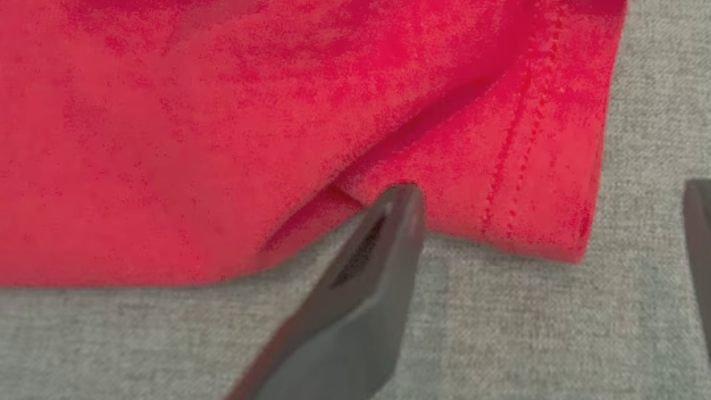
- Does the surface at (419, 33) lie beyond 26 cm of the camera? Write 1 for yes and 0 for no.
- 0
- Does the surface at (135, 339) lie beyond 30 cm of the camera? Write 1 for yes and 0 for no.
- 0
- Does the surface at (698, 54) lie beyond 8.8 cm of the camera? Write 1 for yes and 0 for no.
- 1
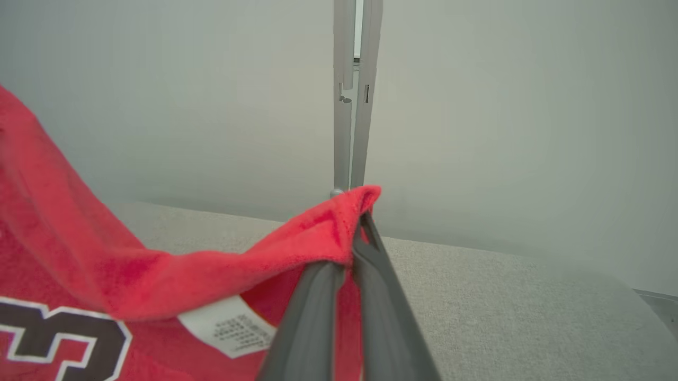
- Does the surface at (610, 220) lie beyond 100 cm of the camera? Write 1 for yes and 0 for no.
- 0
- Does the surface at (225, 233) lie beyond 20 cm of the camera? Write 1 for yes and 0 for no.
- 1
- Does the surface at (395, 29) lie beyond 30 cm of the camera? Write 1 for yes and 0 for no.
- 1
